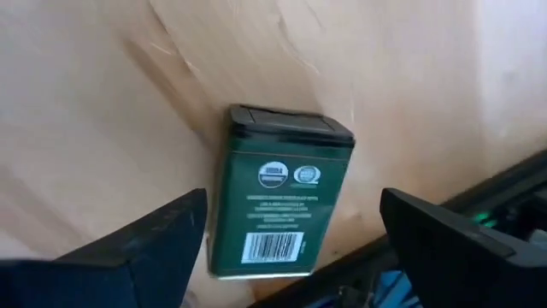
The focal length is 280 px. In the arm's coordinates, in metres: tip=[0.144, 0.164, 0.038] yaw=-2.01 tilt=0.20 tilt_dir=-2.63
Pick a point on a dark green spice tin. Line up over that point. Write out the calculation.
Dark green spice tin: pixel (277, 205)
Where the gripper would land: (289, 177)
Offset right in the picture ≈ -0.005 m
Offset up in the picture ≈ -0.015 m
Picture right, in the arm's axes = (cos(yaw), sin(yaw)) = (cos(-2.01), sin(-2.01)) = (-0.425, -0.905)
Picture up, in the arm's axes = (-sin(yaw), cos(yaw)) = (0.905, -0.425)
Move = offset right × picture right + offset up × picture up = -0.005 × (-0.425, -0.905) + (-0.015) × (0.905, -0.425) = (-0.011, 0.011) m
New position = tip + move = (0.144, 0.164) + (-0.011, 0.011) = (0.133, 0.175) m
Length of the move = √((-0.011)² + 0.011²) = 0.016 m
Lined up to begin with (within 0.02 m)? 0.016 < 0.02, so yes
